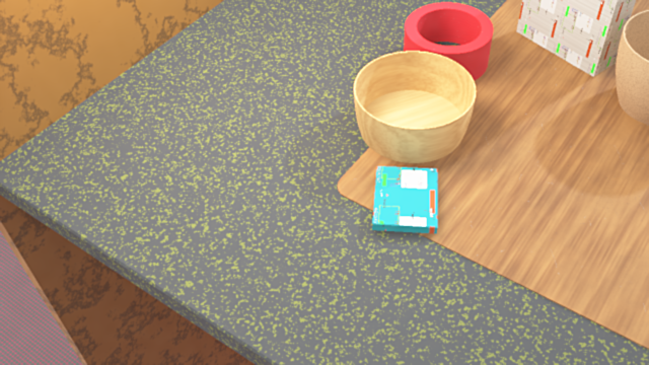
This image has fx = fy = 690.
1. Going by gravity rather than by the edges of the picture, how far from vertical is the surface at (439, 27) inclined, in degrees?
0
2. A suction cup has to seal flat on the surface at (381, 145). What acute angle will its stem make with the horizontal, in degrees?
9
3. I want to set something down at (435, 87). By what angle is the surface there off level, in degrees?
79
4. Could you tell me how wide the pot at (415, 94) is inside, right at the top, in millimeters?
125
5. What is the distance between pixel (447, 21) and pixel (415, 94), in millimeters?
119
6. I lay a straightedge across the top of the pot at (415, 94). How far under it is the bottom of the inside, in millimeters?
51
